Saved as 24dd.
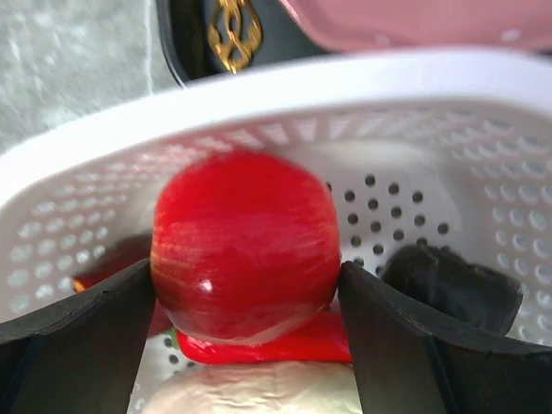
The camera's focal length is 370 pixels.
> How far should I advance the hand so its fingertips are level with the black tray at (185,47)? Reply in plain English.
0.084 metres from the fingertips.
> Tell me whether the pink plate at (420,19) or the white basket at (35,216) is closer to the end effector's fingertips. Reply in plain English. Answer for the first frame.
Nearer: the white basket
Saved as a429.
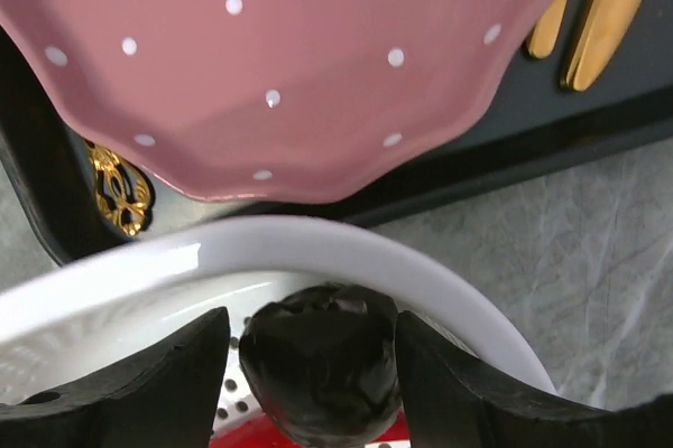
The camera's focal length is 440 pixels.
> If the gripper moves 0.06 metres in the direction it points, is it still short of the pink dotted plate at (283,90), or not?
yes
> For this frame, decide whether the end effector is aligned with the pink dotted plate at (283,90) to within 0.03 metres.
no
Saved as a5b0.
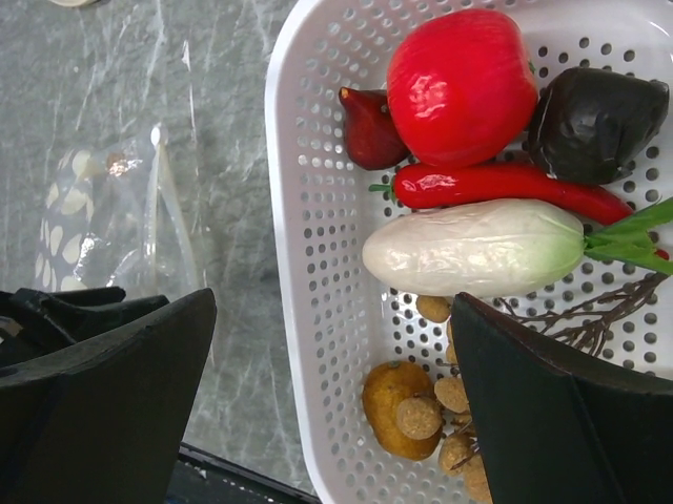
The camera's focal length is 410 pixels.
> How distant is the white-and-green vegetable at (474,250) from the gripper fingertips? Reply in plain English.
It measures 0.113 metres.
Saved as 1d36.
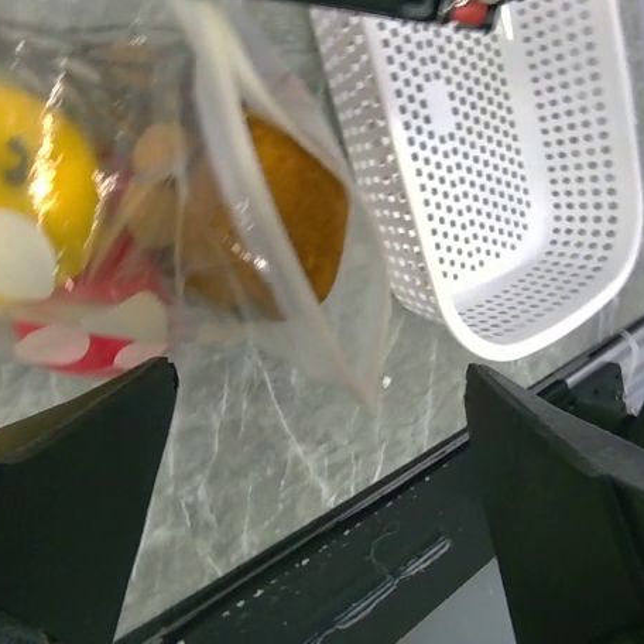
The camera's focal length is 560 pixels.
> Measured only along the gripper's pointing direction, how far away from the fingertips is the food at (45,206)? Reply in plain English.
It's 0.055 metres.
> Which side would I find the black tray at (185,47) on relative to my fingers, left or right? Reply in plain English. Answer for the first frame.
Looks like left.
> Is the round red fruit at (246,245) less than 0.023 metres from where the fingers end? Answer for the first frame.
no
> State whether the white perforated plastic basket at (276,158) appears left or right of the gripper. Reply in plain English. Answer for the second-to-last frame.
For the white perforated plastic basket at (276,158), it's left.
